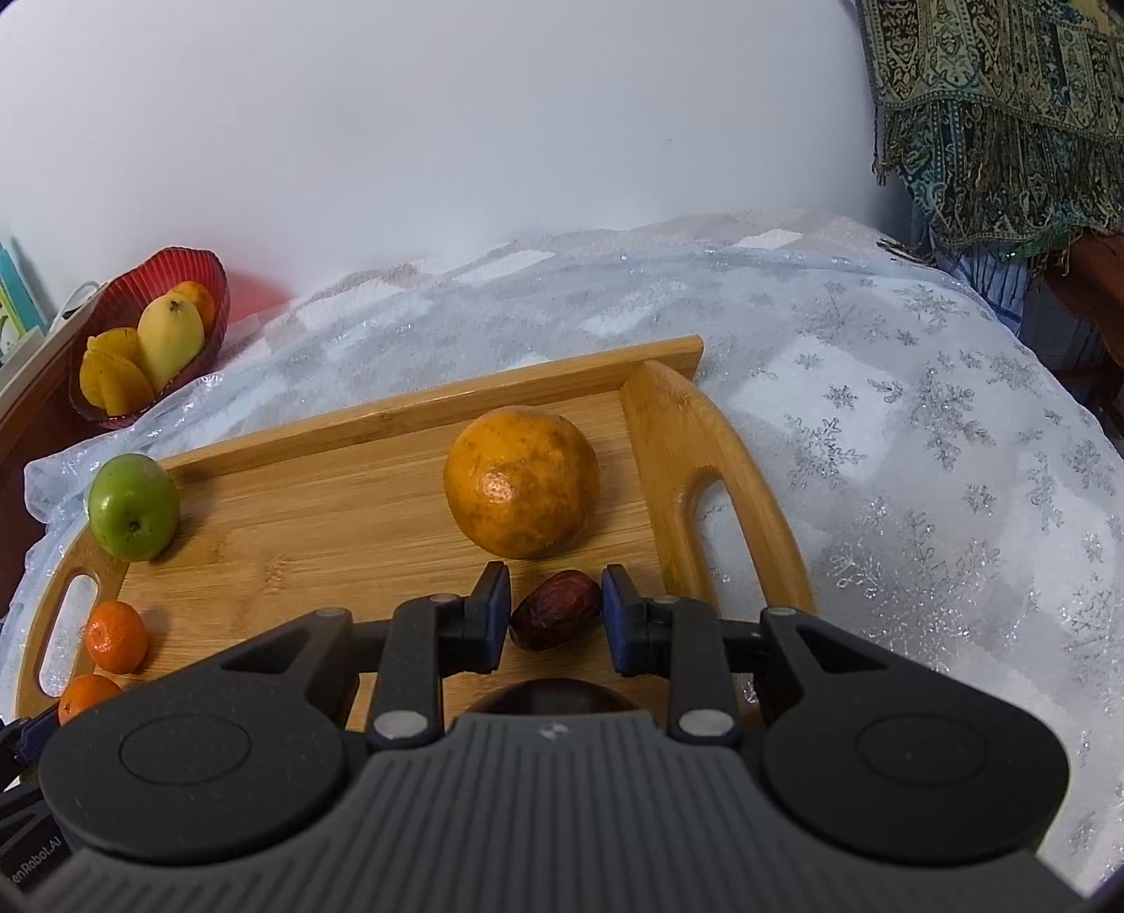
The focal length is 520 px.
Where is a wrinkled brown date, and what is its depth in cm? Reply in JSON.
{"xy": [556, 610], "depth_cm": 13.4}
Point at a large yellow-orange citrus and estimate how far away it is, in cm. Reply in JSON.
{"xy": [522, 482], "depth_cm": 16.2}
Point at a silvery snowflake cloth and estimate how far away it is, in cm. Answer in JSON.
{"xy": [914, 456], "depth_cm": 19.7}
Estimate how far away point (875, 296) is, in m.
0.300
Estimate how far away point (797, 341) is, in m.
0.272
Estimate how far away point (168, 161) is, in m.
0.411
